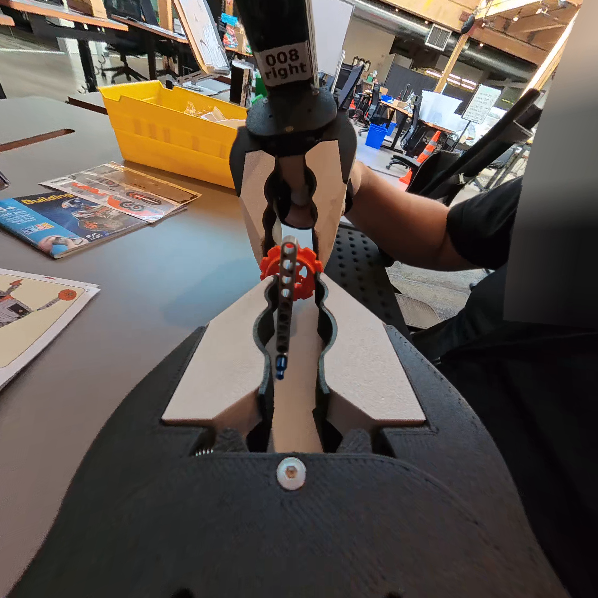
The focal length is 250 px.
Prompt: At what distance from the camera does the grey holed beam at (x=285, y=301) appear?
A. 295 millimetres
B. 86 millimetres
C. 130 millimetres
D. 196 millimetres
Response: C

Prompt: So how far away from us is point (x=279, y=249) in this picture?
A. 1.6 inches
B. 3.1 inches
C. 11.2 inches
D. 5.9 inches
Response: D

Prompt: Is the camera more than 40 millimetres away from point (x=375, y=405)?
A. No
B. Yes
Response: B

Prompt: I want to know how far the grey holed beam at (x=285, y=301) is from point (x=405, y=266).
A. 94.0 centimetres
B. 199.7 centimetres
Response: B

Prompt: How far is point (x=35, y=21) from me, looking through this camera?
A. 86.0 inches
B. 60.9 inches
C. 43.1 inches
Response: B

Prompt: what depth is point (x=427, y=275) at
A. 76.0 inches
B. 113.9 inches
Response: A

